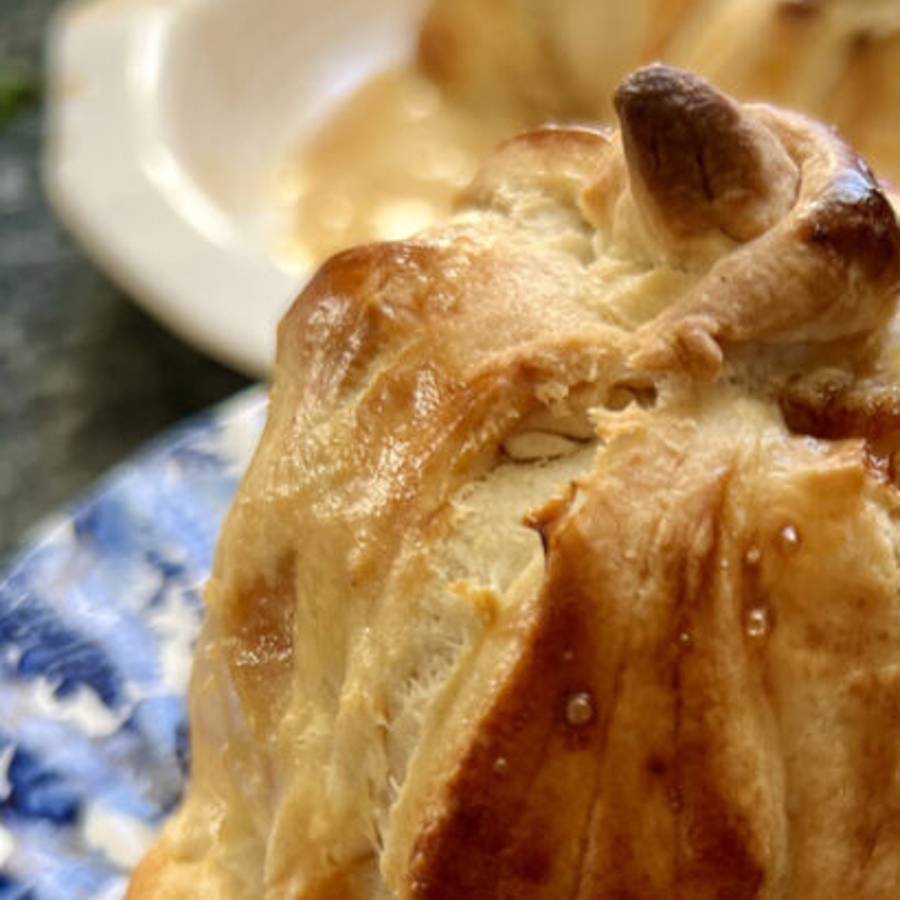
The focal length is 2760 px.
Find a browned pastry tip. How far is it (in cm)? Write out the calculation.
Position in the image: (765, 216)
Opposite edges: (626, 77), (855, 334)
Apparent size = √((855 - 626)² + (334 - 77)²) = 344 px
Real size ≈ 2.9 cm
Distance = focal length × real size / apparent size = 2760 × 2.9 / 344 = 23.3 cm
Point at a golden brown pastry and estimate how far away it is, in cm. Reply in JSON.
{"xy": [683, 725], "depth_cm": 22.1}
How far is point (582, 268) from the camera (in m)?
0.244
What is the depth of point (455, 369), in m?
0.233
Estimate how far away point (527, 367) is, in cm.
22.9
